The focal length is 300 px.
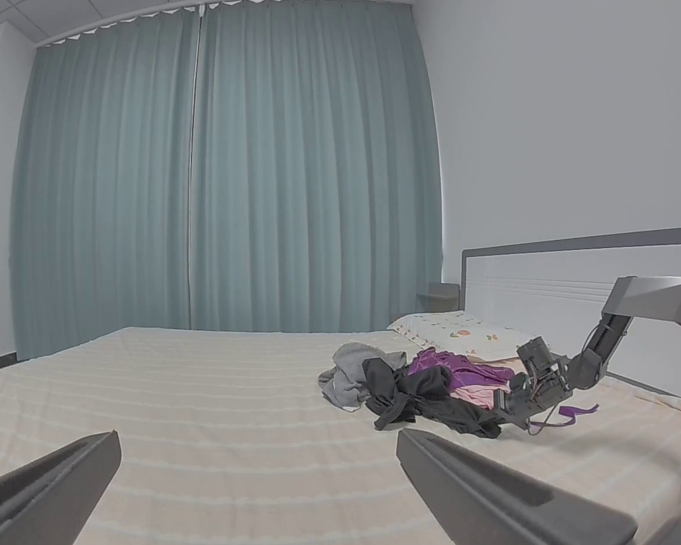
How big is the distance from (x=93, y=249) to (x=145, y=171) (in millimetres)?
666

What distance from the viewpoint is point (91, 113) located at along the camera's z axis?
1635 millimetres

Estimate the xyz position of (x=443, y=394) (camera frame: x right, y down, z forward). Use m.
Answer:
(0.260, 0.287, 0.713)

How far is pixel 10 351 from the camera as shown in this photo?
1.464 metres

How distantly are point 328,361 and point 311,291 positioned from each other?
868 mm

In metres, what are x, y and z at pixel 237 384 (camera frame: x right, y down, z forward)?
(-0.284, 0.322, 0.793)

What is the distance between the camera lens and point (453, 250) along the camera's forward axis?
1972mm

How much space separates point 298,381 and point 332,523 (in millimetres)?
553

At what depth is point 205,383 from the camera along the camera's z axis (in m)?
0.765

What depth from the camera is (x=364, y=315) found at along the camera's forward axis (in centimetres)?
200.3

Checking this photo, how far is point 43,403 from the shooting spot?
0.457 meters

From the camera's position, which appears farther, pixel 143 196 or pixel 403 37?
pixel 403 37

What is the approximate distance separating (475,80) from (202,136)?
171.3 cm

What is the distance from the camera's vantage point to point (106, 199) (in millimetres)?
1663

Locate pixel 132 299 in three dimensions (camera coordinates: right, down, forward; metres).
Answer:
(-1.368, 0.172, 1.698)

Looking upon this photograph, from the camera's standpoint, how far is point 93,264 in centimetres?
164.4

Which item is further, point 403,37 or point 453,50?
point 403,37

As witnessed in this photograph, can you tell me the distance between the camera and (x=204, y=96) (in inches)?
70.84

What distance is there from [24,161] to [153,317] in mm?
1785

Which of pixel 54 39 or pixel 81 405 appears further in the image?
pixel 54 39

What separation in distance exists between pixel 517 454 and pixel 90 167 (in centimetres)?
263.6
